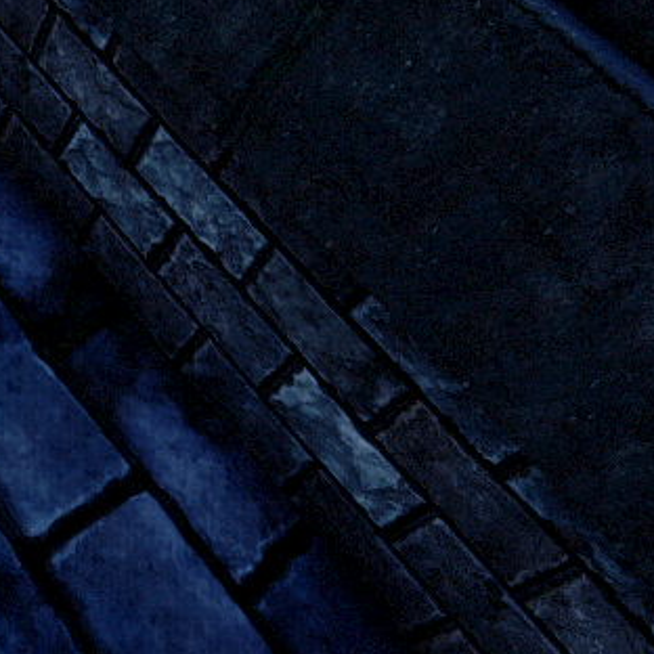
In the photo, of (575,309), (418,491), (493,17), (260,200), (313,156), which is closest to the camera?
(493,17)

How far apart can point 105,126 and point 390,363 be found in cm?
80

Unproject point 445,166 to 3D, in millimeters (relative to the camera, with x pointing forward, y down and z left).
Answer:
(1124, -269, -188)

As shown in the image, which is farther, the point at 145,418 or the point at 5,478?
the point at 145,418

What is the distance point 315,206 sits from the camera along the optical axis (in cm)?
125

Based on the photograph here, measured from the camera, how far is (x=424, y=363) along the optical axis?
1.30m

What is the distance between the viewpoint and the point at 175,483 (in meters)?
1.41

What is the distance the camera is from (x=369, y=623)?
5.01 feet

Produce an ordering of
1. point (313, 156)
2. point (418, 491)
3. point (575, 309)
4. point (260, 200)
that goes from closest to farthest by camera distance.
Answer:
point (575, 309), point (313, 156), point (260, 200), point (418, 491)

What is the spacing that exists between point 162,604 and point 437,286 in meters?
0.74

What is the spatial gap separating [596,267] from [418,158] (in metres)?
0.31

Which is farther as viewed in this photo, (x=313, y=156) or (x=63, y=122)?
(x=63, y=122)

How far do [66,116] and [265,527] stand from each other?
102cm

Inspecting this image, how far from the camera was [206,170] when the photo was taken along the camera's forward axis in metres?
1.34

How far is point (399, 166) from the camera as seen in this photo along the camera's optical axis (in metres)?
1.16

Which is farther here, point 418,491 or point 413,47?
point 418,491

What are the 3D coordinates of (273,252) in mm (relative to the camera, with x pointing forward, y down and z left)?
(1344, -154, 112)

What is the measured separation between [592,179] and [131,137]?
90cm

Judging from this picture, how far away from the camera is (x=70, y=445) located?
128 cm

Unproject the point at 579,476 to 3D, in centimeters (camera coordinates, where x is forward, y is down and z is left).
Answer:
(124, 23, -40)

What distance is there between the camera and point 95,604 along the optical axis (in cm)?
117

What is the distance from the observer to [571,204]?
1071 mm

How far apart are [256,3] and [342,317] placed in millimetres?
612
